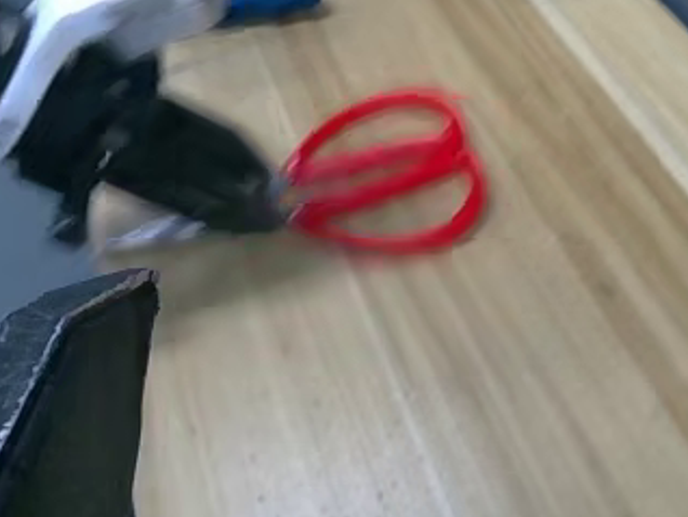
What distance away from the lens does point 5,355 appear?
0.250 feet

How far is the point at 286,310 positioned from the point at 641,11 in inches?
8.84

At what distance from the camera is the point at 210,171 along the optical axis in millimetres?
314

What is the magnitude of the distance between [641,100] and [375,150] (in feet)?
0.380

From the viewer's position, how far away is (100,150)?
11.59 inches

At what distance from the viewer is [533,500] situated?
261 mm

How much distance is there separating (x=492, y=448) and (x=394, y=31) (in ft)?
0.704

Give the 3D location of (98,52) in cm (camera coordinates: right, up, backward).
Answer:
(-7.9, 6.7, -27.5)

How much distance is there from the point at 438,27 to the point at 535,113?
0.075 m

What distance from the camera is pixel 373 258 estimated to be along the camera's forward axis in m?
0.324

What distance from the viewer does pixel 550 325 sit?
297 millimetres

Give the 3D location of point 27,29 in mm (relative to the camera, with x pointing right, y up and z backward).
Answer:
(-106, 77, -284)

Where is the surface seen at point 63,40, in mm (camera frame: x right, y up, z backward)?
(-87, 68, -265)

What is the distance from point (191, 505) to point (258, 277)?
87mm

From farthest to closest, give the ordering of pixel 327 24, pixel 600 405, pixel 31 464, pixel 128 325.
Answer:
pixel 327 24
pixel 600 405
pixel 128 325
pixel 31 464

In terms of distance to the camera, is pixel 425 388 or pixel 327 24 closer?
pixel 425 388

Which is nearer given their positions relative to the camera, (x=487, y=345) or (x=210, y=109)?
(x=487, y=345)

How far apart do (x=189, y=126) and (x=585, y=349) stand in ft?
0.522

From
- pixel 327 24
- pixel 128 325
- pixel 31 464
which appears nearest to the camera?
pixel 31 464

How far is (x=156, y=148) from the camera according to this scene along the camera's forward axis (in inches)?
11.83

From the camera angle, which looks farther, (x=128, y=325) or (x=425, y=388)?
(x=425, y=388)

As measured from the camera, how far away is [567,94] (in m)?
0.363

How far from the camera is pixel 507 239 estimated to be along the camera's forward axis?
321mm
